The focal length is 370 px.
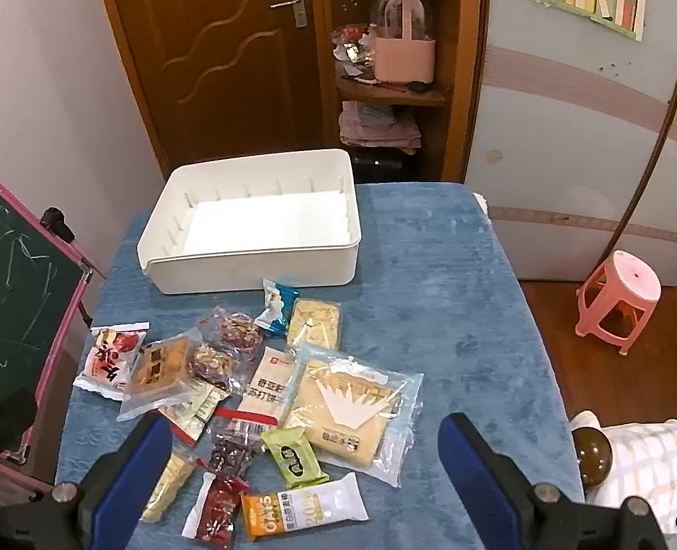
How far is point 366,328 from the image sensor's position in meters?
0.47

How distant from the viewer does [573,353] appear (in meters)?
1.17

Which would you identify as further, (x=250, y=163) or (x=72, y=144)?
(x=72, y=144)

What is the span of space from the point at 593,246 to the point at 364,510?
4.630 feet

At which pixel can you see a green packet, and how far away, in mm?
(295,456), 331 mm

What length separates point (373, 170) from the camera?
1.28 m

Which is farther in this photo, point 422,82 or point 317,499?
point 422,82

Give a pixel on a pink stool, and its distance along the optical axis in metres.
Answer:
(618, 298), 1.026 metres

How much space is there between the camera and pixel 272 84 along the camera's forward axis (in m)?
1.42

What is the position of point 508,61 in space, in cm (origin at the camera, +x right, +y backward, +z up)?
(44.4, -75.1, 55.7)

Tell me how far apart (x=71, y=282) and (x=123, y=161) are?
89.3cm

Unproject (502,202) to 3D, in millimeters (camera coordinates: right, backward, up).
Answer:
(542, -1107, 248)

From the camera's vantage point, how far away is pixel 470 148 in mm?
964

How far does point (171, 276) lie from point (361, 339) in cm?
27.5

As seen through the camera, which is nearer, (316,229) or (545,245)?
(316,229)

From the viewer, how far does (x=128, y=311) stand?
496 millimetres

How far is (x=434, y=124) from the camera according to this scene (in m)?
1.04

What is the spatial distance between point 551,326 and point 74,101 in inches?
78.20

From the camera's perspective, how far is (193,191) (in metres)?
0.64
